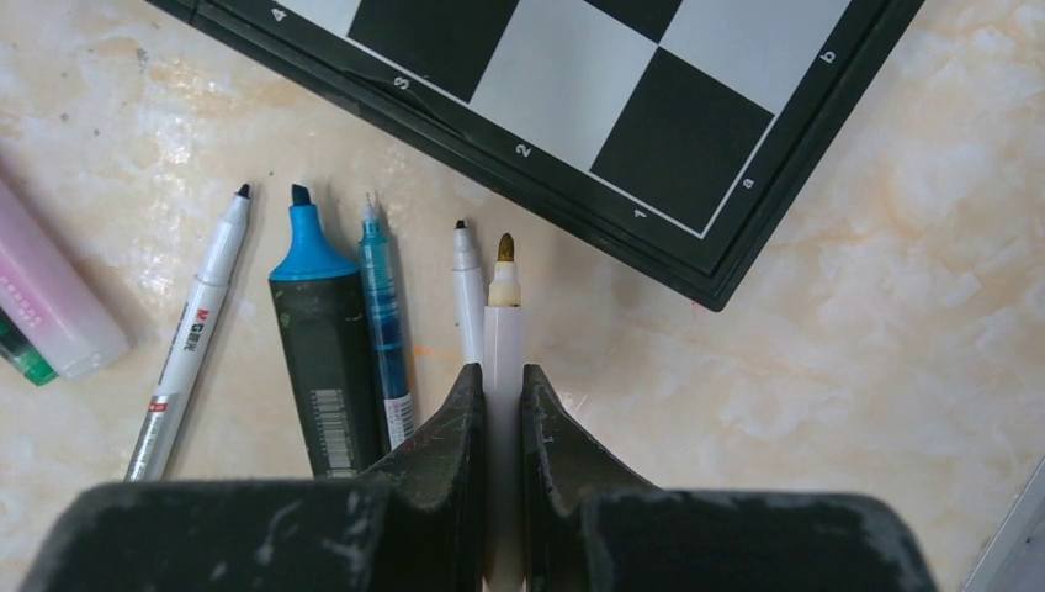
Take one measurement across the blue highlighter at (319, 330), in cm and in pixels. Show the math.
Physical size ≈ 2.6 cm
Opposite edges: (281, 338), (367, 322)
Size in the image = sqrt((367 - 281)^2 + (338 - 322)^2) = 87 px
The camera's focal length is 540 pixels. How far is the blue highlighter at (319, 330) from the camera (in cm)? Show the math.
Distance from the camera = focal length * physical size / size in the image = 540 * 2.6 / 87 = 16.1 cm
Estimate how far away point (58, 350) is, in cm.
16.7
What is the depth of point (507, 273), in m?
0.119
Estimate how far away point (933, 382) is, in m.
0.173
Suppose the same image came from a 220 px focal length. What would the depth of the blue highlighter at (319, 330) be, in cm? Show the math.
Distance from the camera = focal length * physical size / size in the image = 220 * 2.6 / 87 = 6.6 cm
